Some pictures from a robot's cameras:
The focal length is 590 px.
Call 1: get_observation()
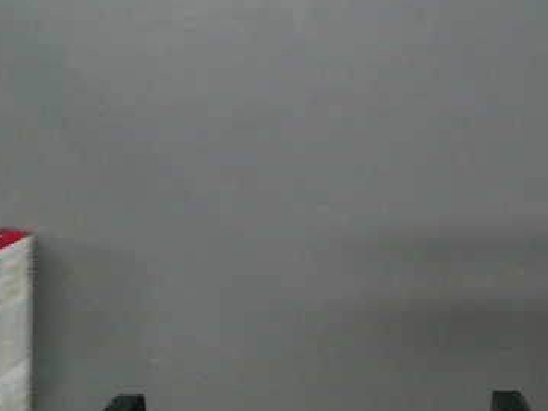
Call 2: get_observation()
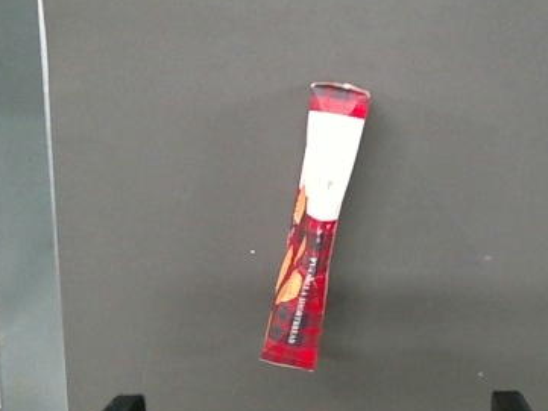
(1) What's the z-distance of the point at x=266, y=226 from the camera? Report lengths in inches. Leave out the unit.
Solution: 20.9
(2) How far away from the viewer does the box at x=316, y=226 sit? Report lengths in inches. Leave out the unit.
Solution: 16.3
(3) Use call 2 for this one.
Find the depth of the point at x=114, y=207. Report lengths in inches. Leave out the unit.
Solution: 21.4
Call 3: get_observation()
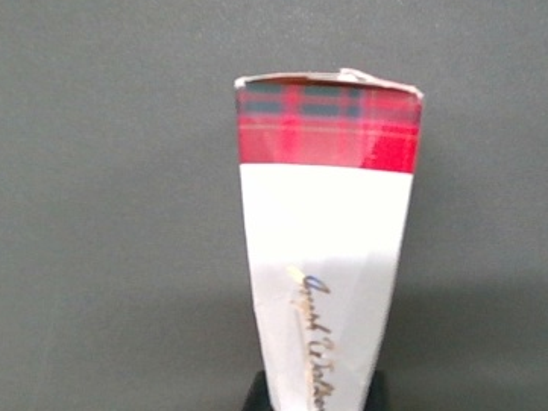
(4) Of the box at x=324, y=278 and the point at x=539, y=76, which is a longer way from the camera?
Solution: point at x=539, y=76
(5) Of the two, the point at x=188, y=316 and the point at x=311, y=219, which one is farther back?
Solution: point at x=188, y=316
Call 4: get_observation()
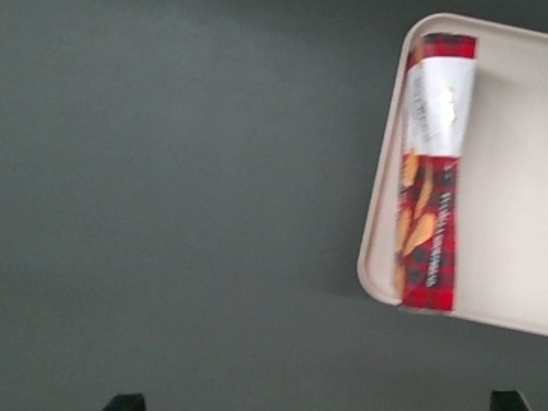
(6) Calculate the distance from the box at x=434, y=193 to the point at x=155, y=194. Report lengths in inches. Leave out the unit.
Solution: 10.6
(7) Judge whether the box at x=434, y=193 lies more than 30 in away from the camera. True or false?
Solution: false
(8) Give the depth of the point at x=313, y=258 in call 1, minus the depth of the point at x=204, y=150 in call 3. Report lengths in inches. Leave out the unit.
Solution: 14.3
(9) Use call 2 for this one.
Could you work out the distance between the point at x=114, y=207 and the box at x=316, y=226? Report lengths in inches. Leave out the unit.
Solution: 8.4
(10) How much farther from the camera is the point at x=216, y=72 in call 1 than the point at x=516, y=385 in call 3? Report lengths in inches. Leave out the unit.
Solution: 13.5
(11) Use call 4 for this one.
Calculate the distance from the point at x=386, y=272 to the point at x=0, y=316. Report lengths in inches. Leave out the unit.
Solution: 14.6
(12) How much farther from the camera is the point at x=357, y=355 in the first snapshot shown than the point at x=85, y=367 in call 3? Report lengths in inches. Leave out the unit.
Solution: 14.2
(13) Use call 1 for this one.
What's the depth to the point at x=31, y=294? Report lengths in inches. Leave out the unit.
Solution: 25.8
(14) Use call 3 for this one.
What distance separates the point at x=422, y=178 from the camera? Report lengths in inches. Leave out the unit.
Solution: 8.9
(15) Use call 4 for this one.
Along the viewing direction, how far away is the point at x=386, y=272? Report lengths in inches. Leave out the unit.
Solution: 21.2
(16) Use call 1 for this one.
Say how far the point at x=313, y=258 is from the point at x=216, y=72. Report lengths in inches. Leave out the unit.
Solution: 8.1
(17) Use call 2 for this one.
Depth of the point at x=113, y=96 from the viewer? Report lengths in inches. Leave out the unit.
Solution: 20.6
